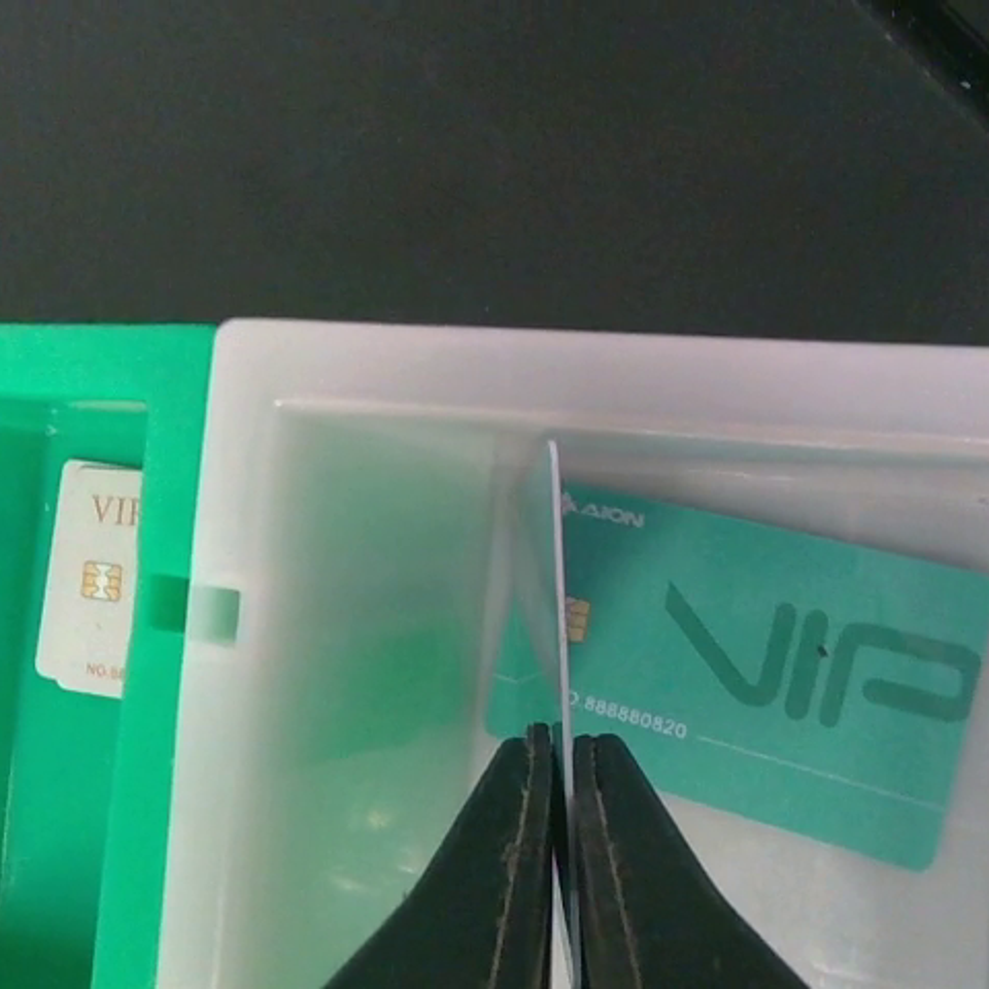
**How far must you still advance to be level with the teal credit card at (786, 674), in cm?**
4.7 centimeters

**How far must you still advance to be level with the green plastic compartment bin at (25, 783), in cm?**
7.2 centimeters

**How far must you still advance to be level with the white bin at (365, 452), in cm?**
2.5 centimeters

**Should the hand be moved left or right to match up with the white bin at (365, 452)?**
Left

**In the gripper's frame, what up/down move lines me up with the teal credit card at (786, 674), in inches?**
0.8 inches down

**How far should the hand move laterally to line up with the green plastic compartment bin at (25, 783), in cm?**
13.0 centimeters left

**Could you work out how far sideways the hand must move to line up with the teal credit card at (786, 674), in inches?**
1.6 inches right

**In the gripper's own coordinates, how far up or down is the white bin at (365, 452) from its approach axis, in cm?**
3.1 centimeters up

